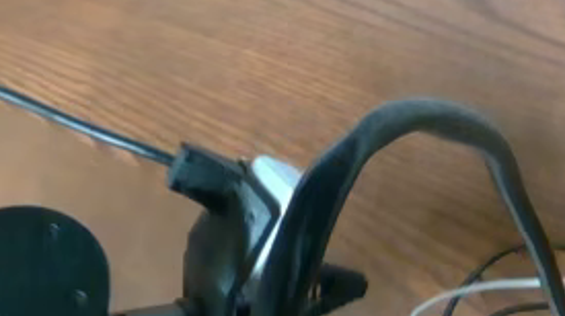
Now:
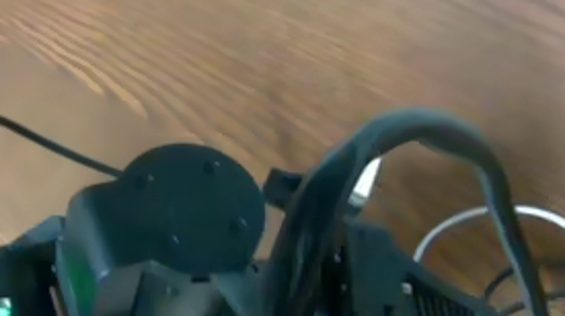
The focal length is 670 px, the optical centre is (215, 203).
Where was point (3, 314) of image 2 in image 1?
moved
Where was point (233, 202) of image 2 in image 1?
moved
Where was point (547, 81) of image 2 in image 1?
[522, 100]
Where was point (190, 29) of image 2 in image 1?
[172, 75]
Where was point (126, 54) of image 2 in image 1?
[112, 104]
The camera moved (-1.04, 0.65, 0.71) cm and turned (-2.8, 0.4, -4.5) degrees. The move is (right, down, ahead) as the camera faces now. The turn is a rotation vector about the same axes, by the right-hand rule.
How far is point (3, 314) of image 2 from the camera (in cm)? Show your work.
Same point in image 1: it moved, so can't triangulate
Estimated depth ~ 26.9 cm
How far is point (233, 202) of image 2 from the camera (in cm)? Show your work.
Same point in image 1: it moved, so can't triangulate
Estimated depth ~ 24.6 cm
